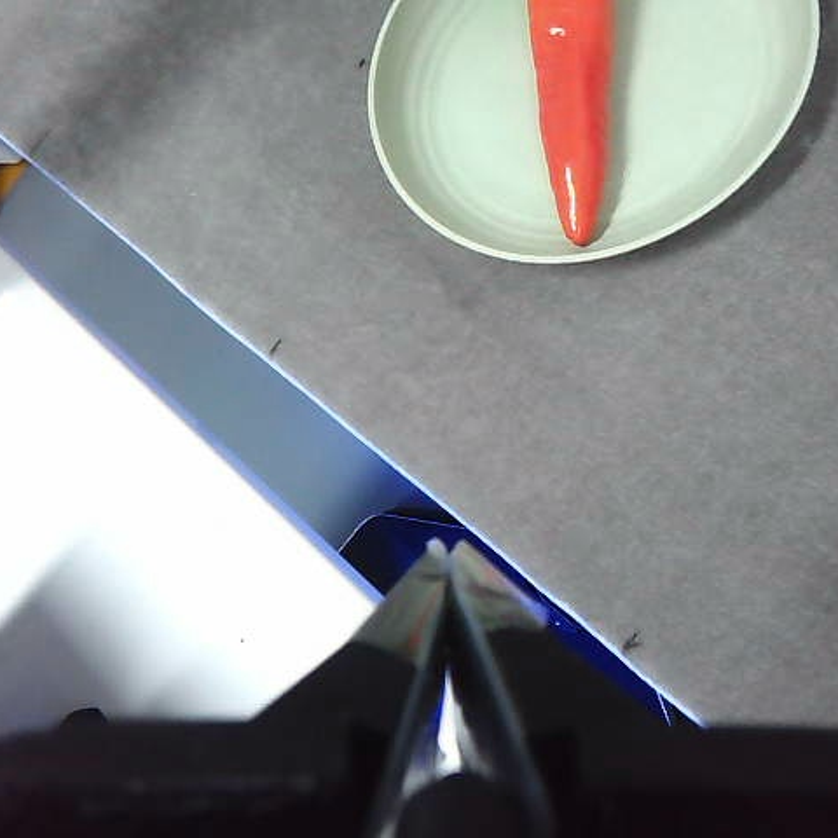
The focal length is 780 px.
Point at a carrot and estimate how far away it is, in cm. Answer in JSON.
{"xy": [570, 30], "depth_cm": 35.2}
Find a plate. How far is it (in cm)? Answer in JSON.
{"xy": [713, 74], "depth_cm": 35.1}
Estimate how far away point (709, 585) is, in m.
0.308
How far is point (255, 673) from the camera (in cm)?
35.8
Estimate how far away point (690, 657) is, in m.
0.304
